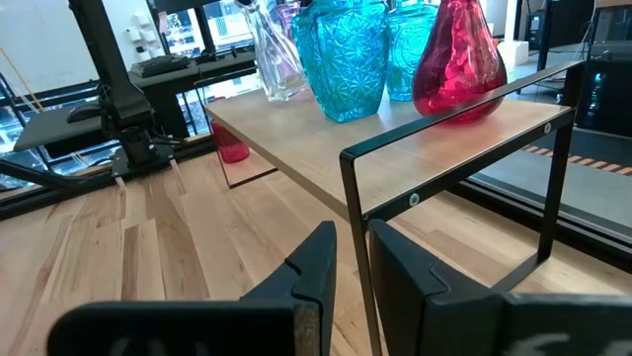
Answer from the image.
Q: If the large teal-blue vase located at (341, 28) is handed over to where the red vase located at (461, 72) sits, which way does it travel in the image, right or left?
A: right
Q: Which way, left or right in the image, would the red vase located at (461, 72) be shoved if the large teal-blue vase located at (341, 28) were pushed straight into it?
A: right
